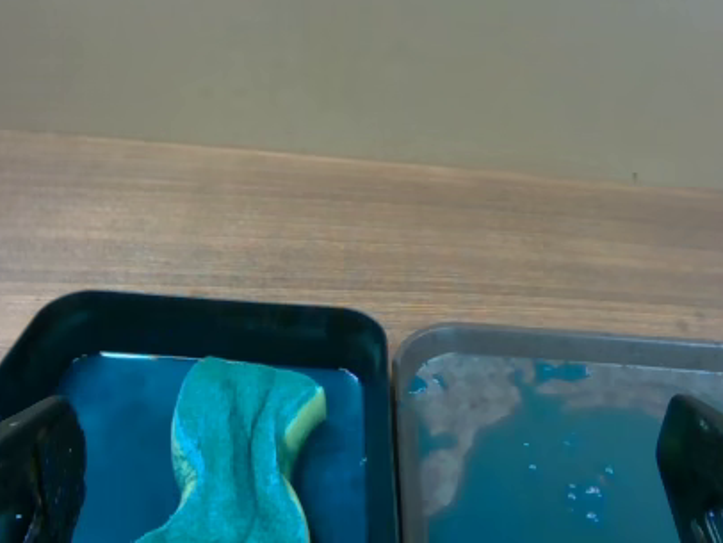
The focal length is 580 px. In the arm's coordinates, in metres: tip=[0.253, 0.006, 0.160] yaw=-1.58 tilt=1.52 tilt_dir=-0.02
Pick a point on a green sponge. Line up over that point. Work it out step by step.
Green sponge: at (239, 447)
Where the gripper would land: below the image
Error right in the image ~ -0.043 m
Error up in the image ~ 0.108 m
Image right, in the arm's axes = (cos(yaw), sin(yaw)) = (cos(-1.58), sin(-1.58)) = (-0.009, -1.000)
Image up, in the arm's axes = (-sin(yaw), cos(yaw)) = (1.000, -0.009)
Move = error right * image right + error up * image up = -0.043 * (-0.009, -1.000) + 0.108 * (1.000, -0.009) = (0.108, 0.042) m
Target = tip + move = (0.253, 0.006) + (0.108, 0.042) = (0.361, 0.048) m
Distance to move = sqrt(0.108**2 + 0.042**2) = 0.116 m
Already lined up (within 0.02 m)? 0.116 >= 0.02, so no
